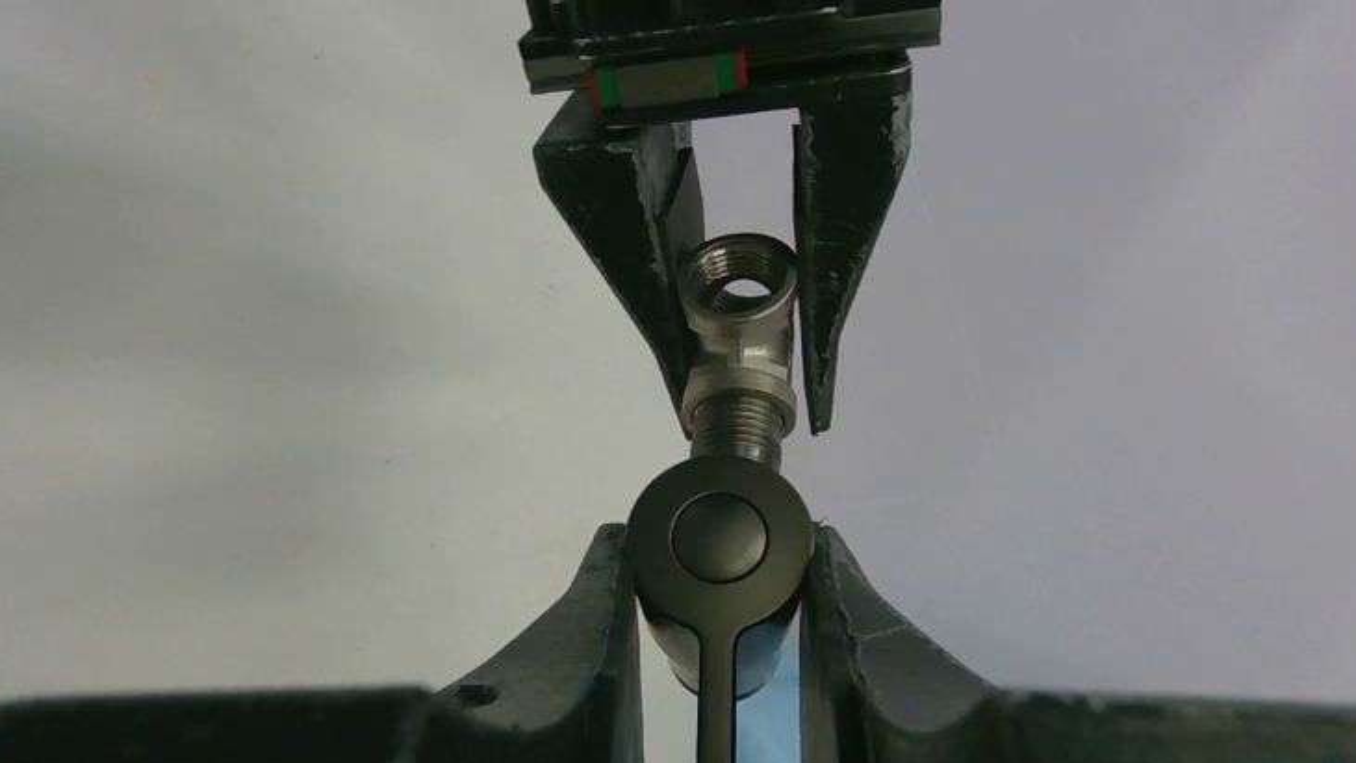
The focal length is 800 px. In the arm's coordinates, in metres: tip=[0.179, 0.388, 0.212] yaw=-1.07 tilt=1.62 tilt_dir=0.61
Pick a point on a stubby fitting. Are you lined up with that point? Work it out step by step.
Stubby fitting: at (739, 398)
Where the gripper would land if it went straight down: (50, 751)
Offset right in the image ≈ -0.004 m
Offset up in the image ≈ 0.034 m
Image right, in the arm's axes = (cos(yaw), sin(yaw)) = (cos(-1.07), sin(-1.07)) = (0.480, -0.877)
Image up, in the arm's axes = (-sin(yaw), cos(yaw)) = (0.877, 0.480)
Move = offset right · image right + offset up · image up = -0.004 · (0.480, -0.877) + 0.034 · (0.877, 0.480) = (0.028, 0.020) m
Target = tip + move = (0.179, 0.388) + (0.028, 0.020) = (0.207, 0.408) m
Distance to move = √(0.028² + 0.020²) = 0.034 m
Lined up (within 0.02 m)? 0.034 ≥ 0.02, so no
